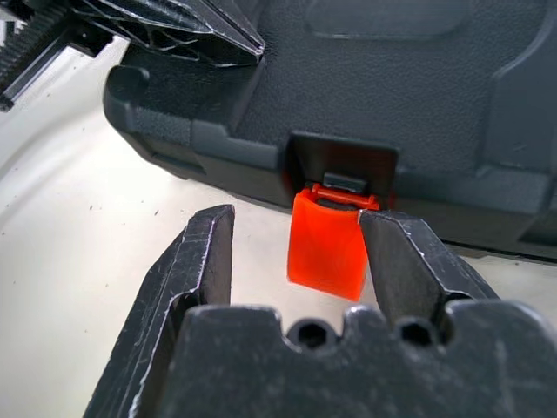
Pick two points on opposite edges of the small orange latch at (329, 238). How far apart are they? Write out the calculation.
Real size ≈ 3.6 cm
Endpoints: (319, 289), (339, 191)
Size in pixels = √((339 − 319)² + (289 − 191)²) = 100 px
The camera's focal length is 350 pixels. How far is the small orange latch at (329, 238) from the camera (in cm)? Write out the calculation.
Distance = focal length × real size / size in pixels = 350 × 3.6 / 100 = 12.6 cm
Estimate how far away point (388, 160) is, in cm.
10.0
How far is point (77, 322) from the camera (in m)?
0.171
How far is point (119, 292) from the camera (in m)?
0.171
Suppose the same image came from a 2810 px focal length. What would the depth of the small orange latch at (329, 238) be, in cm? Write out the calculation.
Distance = focal length × real size / size in pixels = 2810 × 3.6 / 100 = 101.2 cm
